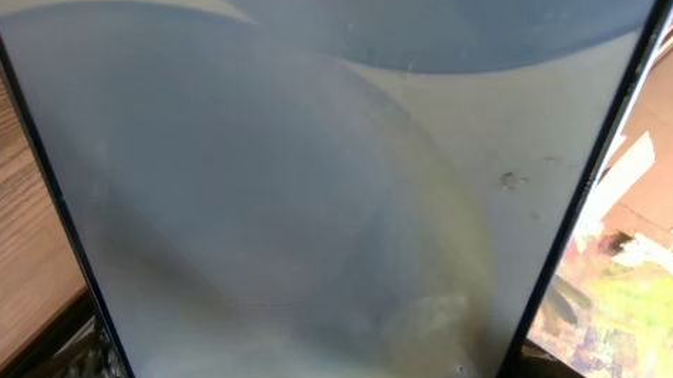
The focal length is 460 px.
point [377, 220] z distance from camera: 68 millimetres
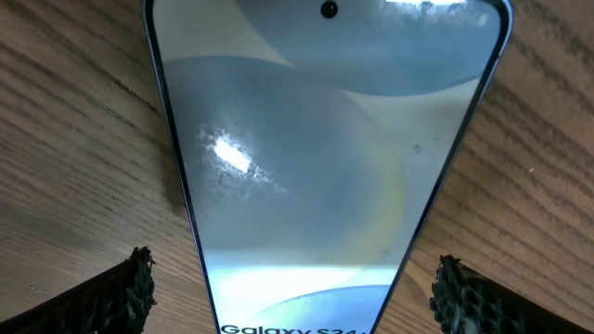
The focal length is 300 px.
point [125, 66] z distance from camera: 75 millimetres
